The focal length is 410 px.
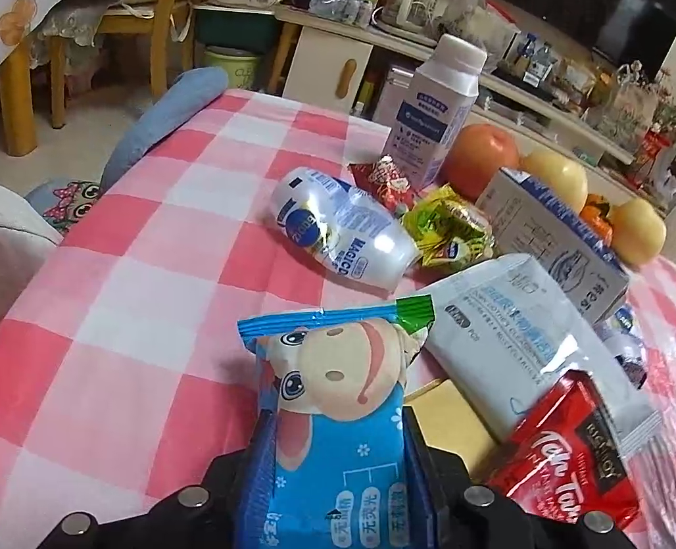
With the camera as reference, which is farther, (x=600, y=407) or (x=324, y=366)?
(x=600, y=407)

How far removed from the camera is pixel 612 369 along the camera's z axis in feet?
0.560

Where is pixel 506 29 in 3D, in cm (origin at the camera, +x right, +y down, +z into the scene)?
(55.2, -83.4, 108.5)

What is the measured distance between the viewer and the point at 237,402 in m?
0.157

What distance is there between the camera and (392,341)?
12.8cm

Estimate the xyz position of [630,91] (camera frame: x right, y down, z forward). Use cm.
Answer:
(113.5, -75.8, 115.7)

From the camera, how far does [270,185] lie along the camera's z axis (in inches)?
11.14

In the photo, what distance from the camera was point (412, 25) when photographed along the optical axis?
1.177 m

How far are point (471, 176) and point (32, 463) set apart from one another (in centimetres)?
37.2

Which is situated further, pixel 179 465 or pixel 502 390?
pixel 502 390

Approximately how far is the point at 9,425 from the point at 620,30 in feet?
6.584

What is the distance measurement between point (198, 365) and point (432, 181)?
27.5cm

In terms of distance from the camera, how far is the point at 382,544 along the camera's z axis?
0.280 ft

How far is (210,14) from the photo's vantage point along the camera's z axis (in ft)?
3.862

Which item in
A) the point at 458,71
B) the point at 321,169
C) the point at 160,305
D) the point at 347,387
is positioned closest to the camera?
the point at 347,387

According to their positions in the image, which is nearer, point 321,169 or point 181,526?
point 181,526

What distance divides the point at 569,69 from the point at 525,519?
5.857ft

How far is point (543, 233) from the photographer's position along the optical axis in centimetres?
26.6

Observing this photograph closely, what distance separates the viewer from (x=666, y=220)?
1.401 meters

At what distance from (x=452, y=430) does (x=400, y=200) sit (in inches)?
6.47

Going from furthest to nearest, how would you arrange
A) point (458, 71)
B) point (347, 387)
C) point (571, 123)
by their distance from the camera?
point (571, 123) > point (458, 71) > point (347, 387)

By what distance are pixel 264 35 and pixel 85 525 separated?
148.8 cm

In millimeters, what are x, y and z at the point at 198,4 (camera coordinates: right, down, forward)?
(-489, -985, 1152)
